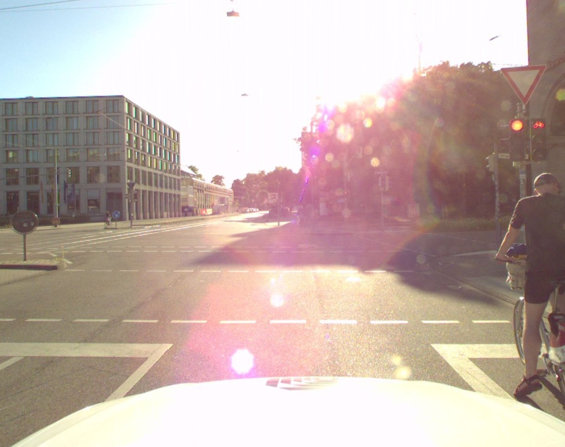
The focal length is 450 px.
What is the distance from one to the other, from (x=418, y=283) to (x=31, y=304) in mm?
7241

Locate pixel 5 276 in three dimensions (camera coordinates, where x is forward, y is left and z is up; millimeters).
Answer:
(10476, 6290, -1176)

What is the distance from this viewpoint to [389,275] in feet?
34.9

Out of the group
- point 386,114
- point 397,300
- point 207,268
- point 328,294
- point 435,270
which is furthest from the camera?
point 386,114

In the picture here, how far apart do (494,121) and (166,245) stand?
35.0 m

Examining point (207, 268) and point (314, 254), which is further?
point (314, 254)

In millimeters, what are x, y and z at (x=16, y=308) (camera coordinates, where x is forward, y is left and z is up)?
(7352, 4236, -1329)

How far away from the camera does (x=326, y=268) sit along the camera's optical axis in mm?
11771

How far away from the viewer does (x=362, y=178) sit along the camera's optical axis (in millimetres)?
43736

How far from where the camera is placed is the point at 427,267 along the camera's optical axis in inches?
459

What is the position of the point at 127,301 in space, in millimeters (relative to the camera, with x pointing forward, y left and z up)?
(7809, 2633, -1315)

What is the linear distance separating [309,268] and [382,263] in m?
2.33

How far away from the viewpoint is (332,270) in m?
11.3

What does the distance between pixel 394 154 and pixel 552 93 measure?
30.2 meters

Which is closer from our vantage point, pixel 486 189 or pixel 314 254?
pixel 314 254

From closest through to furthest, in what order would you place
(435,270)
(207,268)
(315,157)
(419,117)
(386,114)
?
(435,270) < (207,268) < (419,117) < (386,114) < (315,157)

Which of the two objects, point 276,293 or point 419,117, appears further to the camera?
point 419,117

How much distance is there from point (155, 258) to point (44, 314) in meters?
7.40

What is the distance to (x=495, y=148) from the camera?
130ft

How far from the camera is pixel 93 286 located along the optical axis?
9.26 metres

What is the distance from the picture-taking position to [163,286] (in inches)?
361

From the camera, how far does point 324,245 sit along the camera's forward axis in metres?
18.6

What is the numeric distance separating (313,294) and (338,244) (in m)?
11.0
